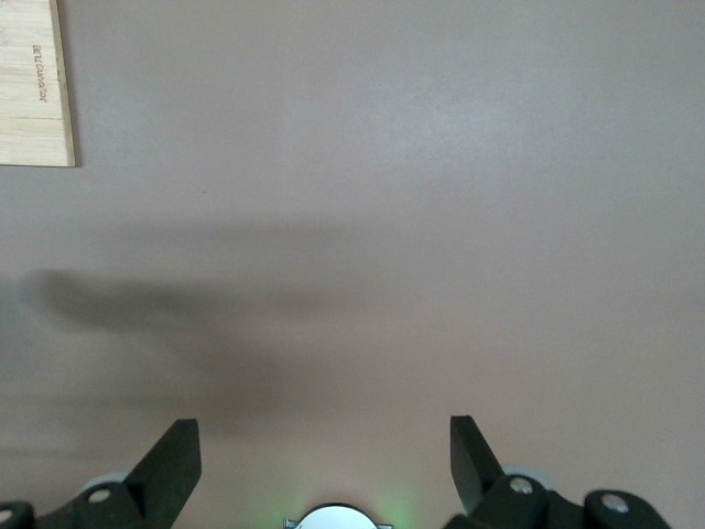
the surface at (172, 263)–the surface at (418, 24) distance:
47.7cm.
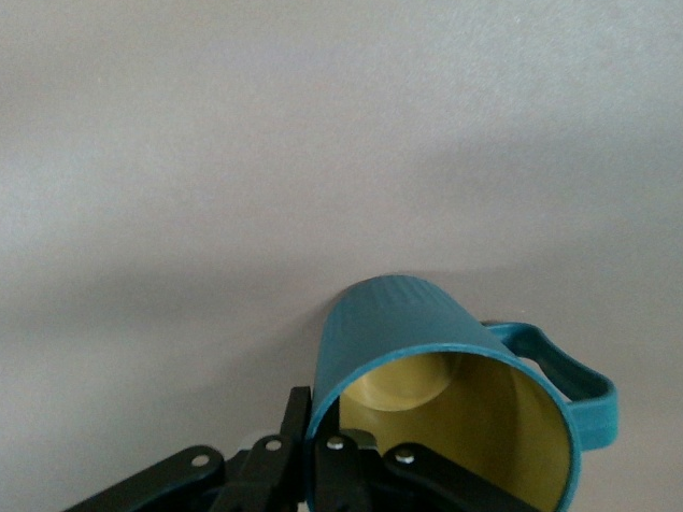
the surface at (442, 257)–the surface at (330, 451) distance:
12.0cm.
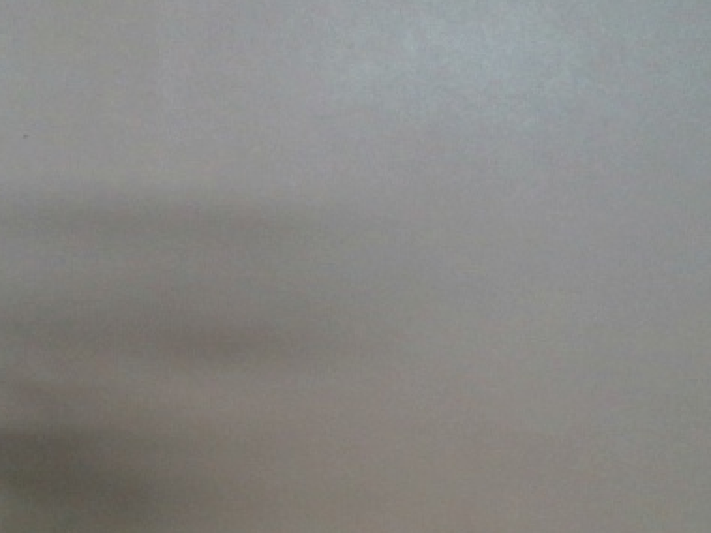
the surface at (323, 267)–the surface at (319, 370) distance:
9.3cm.
